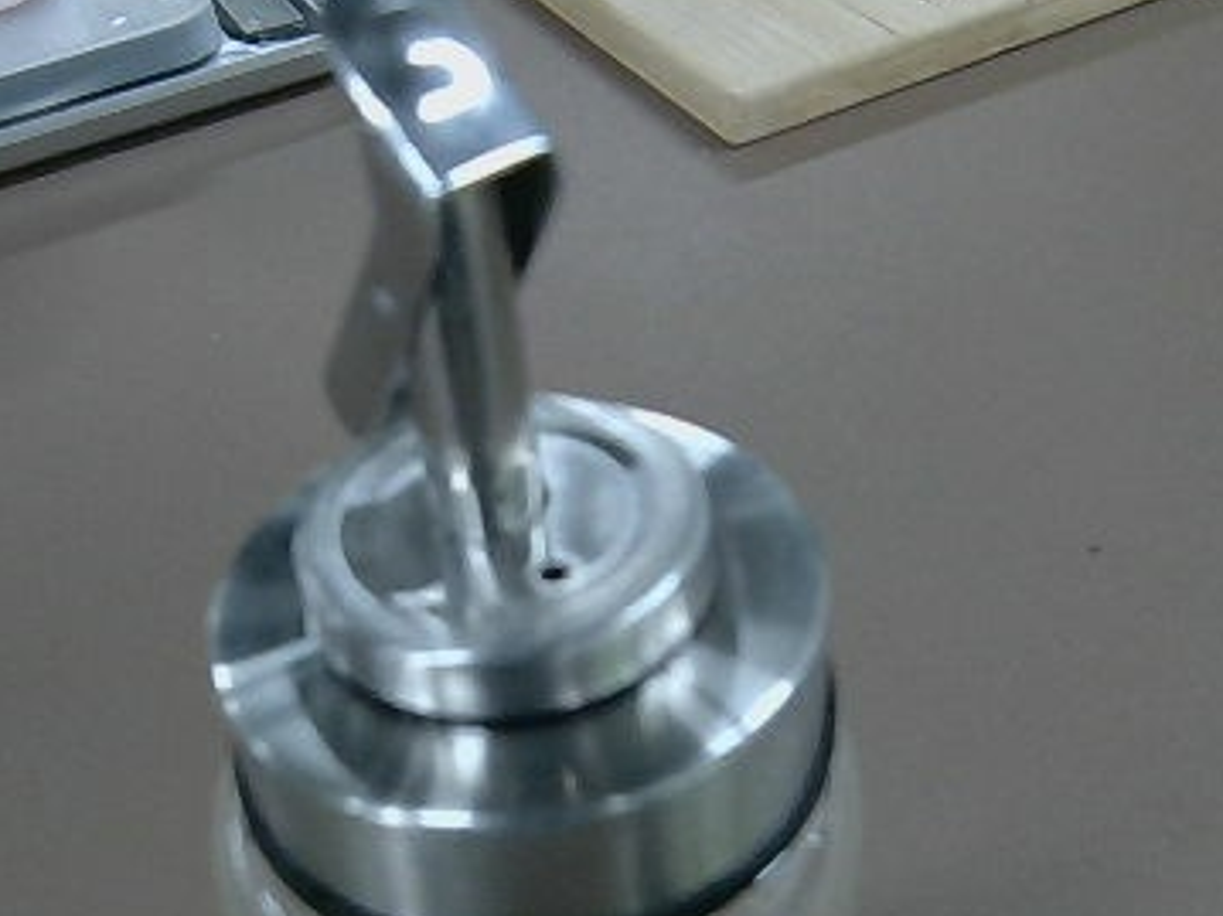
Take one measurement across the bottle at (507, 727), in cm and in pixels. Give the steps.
Actual size ≈ 5.0 cm
Edge pixels: (233, 736), (835, 718)
Size in pixels = √((835 - 233)² + (736 - 718)²) = 602 px
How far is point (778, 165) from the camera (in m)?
0.49
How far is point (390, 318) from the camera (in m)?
0.11
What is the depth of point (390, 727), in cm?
11.9
